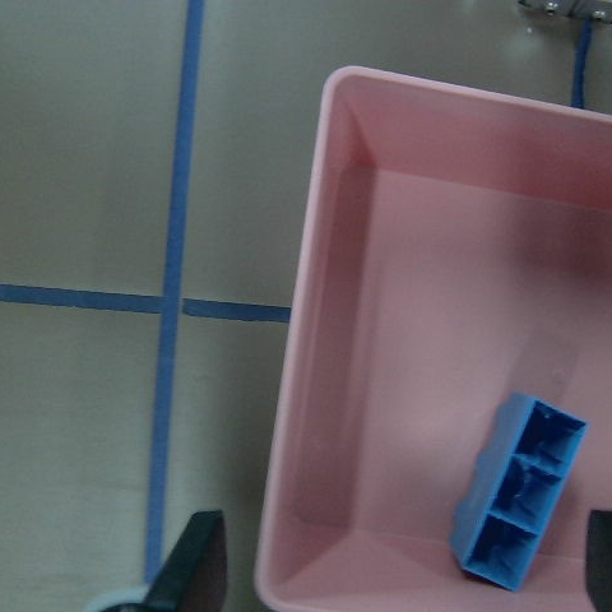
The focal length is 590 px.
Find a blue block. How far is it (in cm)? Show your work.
Location: (523, 466)
Edges: (477, 574), (549, 404)
Span in the image = sqrt((549 - 477)**2 + (574 - 404)**2) = 185 px
Physical span ~ 9.5 cm
Distance = focal length * physical span / span in the image = 590 * 9.5 / 185 = 30.3 cm
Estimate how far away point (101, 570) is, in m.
0.34
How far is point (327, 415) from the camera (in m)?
0.35
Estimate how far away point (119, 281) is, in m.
0.35
